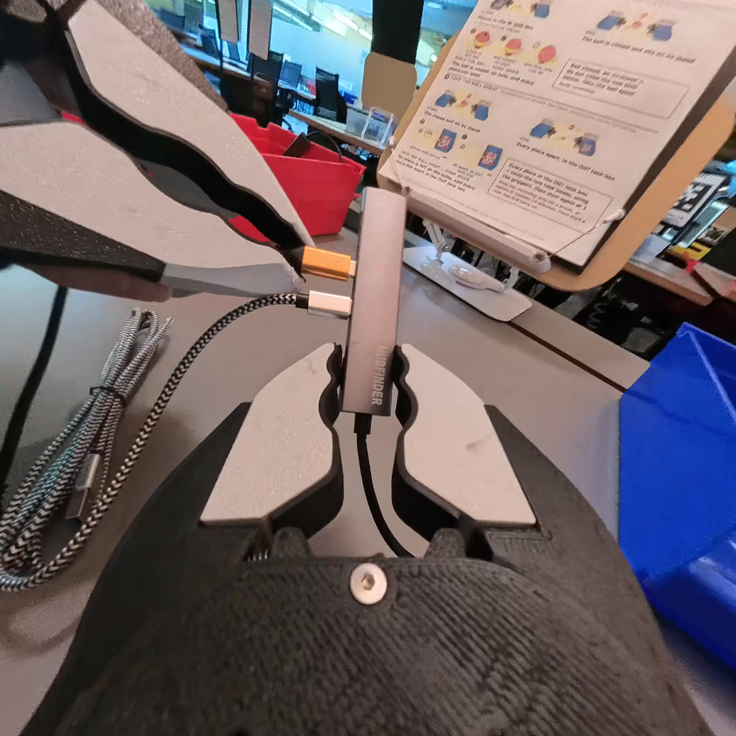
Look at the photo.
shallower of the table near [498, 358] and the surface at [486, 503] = The surface at [486, 503].
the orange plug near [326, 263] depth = 13 cm.
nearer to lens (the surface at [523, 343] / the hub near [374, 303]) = The hub near [374, 303].
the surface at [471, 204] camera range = 39 cm.
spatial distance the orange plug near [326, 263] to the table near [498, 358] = 29 cm.
